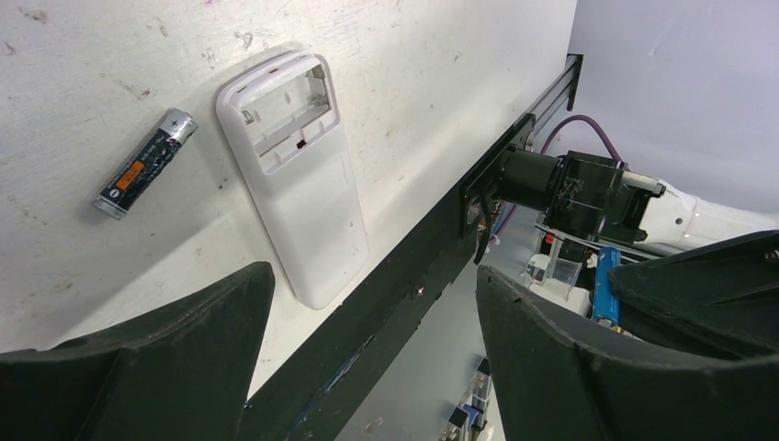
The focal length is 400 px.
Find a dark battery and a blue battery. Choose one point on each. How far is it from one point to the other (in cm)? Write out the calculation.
Dark battery: at (152, 156), depth ≈ 13.2 cm
Blue battery: at (604, 300), depth ≈ 18.3 cm
Difference across the image ≈ 18.8 cm
Depth difference = 18.3 − 13.2 = 5.1 cm
Straight-line distance = √(difference across the image² + depth difference²) = √(18.8² + 5.1²) = 19.5 cm
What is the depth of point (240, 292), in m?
0.116
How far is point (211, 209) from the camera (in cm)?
16.7
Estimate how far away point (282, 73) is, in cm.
15.7
